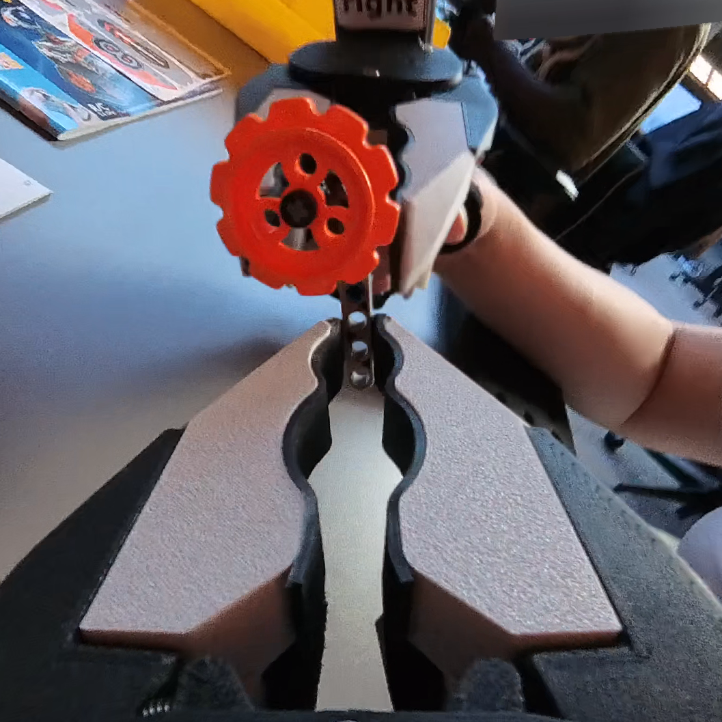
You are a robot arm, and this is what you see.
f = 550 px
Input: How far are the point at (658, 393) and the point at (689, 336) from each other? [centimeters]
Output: 4.5cm.
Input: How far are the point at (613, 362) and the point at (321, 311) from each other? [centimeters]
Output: 19.6cm.
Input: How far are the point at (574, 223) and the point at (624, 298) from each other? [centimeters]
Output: 92.6cm.
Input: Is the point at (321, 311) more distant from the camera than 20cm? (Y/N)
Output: Y.
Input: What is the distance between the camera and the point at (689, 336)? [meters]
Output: 0.380m.
